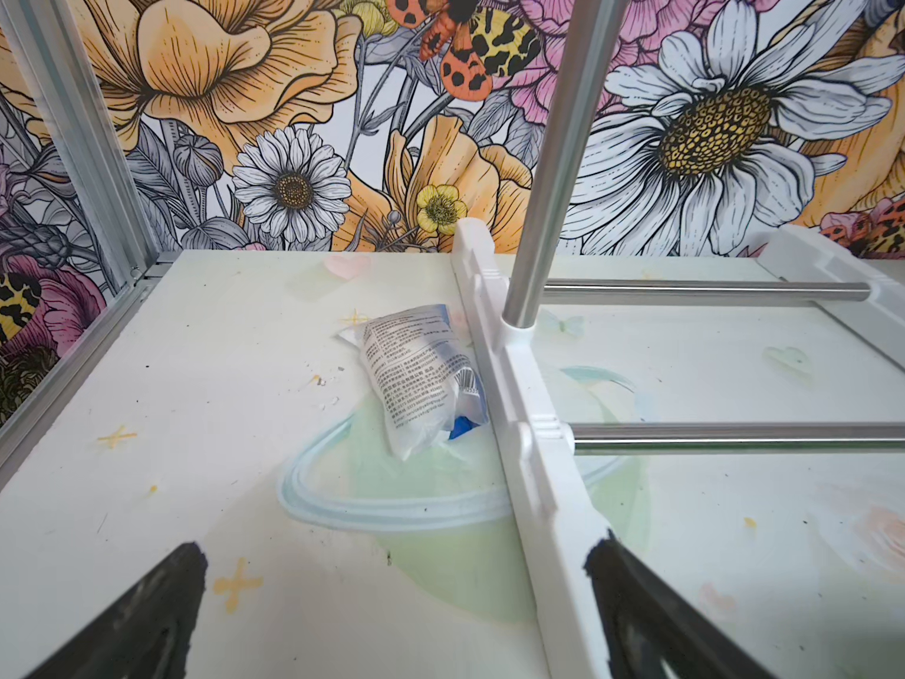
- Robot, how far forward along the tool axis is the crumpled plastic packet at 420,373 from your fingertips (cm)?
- 17.4 centimetres
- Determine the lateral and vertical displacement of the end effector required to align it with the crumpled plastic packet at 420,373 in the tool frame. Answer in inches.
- right 0.5 inches, down 2.1 inches
